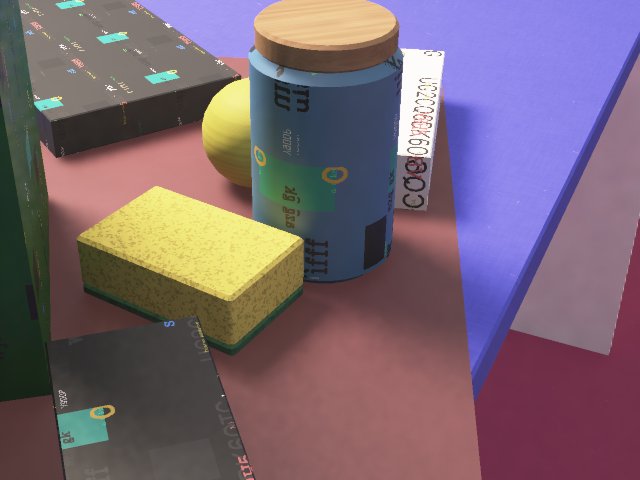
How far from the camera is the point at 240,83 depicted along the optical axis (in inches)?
25.35

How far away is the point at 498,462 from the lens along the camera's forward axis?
1355 millimetres

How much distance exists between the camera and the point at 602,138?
1.376 m

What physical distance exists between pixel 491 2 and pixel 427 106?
0.335 m

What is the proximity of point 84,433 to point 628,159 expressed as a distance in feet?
3.744

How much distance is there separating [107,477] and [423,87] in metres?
0.432

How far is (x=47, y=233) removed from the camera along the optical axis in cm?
60.2

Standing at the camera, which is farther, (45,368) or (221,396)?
(45,368)

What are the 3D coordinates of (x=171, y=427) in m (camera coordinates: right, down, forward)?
(-0.055, 0.069, 0.371)

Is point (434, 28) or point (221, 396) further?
point (434, 28)

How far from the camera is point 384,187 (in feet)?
1.822

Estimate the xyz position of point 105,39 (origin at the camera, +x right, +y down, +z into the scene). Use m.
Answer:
(-0.171, -0.159, 0.804)

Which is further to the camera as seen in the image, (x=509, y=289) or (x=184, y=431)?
(x=509, y=289)

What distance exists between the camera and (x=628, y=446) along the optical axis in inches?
54.46

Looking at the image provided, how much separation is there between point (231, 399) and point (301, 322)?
70mm

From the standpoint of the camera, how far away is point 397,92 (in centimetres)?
53.3

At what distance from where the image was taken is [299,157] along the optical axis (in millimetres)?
529
